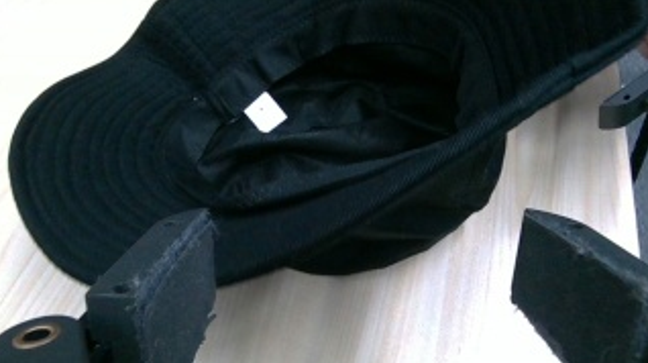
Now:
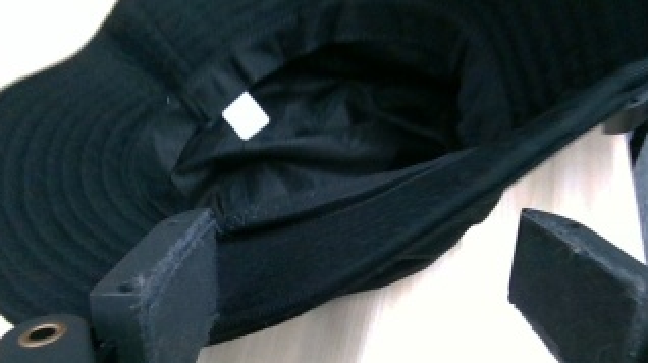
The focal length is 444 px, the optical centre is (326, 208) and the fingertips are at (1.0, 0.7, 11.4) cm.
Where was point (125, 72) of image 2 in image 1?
[157, 73]
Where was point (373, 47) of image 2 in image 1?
[383, 49]
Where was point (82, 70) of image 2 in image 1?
[119, 71]
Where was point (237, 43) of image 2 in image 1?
[258, 46]
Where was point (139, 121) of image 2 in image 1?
[169, 117]
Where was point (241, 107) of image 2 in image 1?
[261, 105]
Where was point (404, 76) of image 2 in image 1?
[412, 75]
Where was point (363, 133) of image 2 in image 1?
[373, 128]
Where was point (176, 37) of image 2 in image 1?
[202, 41]
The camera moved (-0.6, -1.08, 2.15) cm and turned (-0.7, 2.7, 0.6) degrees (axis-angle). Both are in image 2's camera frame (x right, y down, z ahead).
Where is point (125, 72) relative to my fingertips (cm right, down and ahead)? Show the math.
In image 1: (157, 73)
Lens distortion: small
Without the rotation = (157, 73) rotated by (0.7, -2.7, -0.6) degrees = (130, 66)
Shift in y = 66 - 72 = -6 px, too small to triangulate
Estimated depth ≈ 26.9 cm
Right of the camera = (x - centre x) · depth / focal length = (125 - 326) · 26.9 / 444 = -12.2 cm
Down from the camera = (y - centre y) · depth / focal length = (72 - 208) · 26.9 / 444 = -8.2 cm
From the fingertips = (right, down, depth) - fingertips = (-12.2, -8.2, 26.9) - (1.0, 0.7, 11.4) = (-13.2, -8.9, 15.5) cm
If I closed now, would that point be between the fingertips? no
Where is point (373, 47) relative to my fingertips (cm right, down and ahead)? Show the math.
In image 1: (383, 49)
Lens distortion: small
Without the rotation = (383, 49) rotated by (0.7, -2.7, -0.6) degrees = (360, 43)
Shift in x = 360 - 373 = -13 px
Pixels from centre = 360 - 326 = 34 px
Depth = (focal length · move right - pixels from centre · move ahead) / shift = (444 · (-0.6) - 34 · 2.15) / (-13) = (-266.4 - 73.1) / (-13) = -339.5 / (-13) = 26.1 cm
Right of the camera = (x - centre x) · depth / focal length = (373 - 326) · 26.1 / 444 = 2.8 cm
Down from the camera = (y - centre y) · depth / focal length = (47 - 208) · 26.1 / 444 = -9.5 cm
From the fingertips = (right, down, depth) - fingertips = (2.8, -9.5, 26.1) - (1.0, 0.7, 11.4) = (1.8, -10.2, 14.7) cm
If I closed now, would that point be between the fingertips? no
